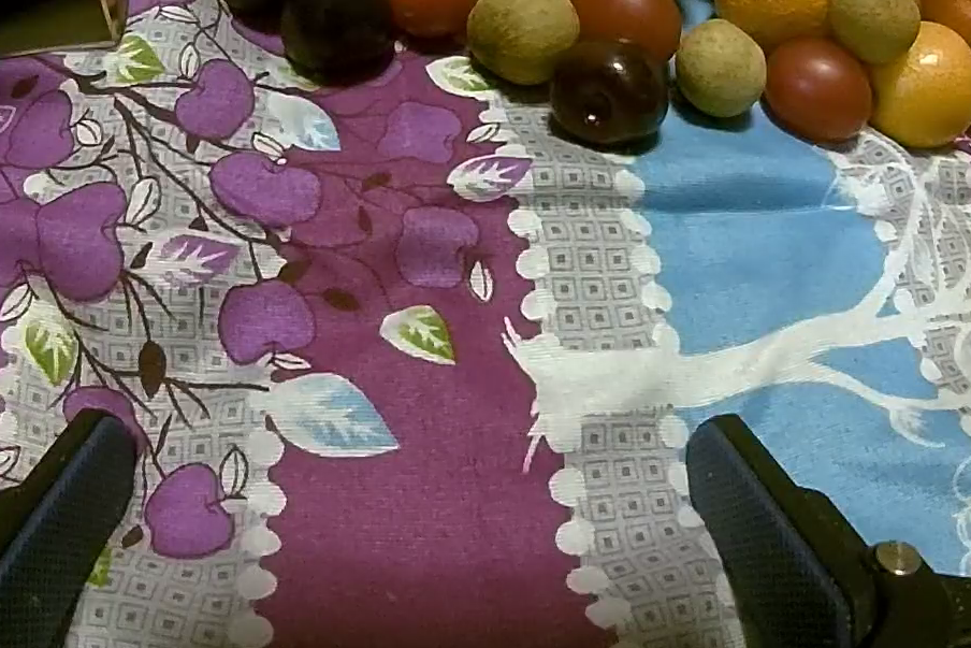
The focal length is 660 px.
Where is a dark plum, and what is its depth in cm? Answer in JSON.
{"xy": [608, 92], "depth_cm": 13.0}
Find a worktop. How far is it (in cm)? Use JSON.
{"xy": [418, 592], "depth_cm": 8.3}
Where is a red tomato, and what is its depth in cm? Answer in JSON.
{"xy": [817, 89], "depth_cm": 13.9}
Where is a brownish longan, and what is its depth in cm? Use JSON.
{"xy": [522, 30], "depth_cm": 13.9}
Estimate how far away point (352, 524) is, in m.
0.090
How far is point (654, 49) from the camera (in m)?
0.143
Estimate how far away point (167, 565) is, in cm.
8.4
